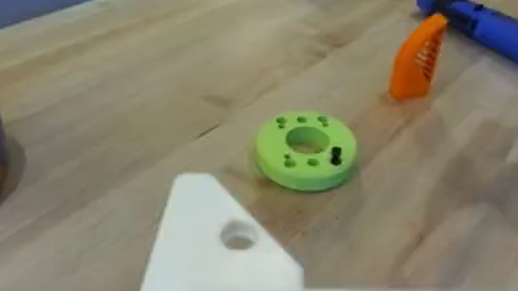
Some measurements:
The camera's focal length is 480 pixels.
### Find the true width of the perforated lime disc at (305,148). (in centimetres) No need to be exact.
9

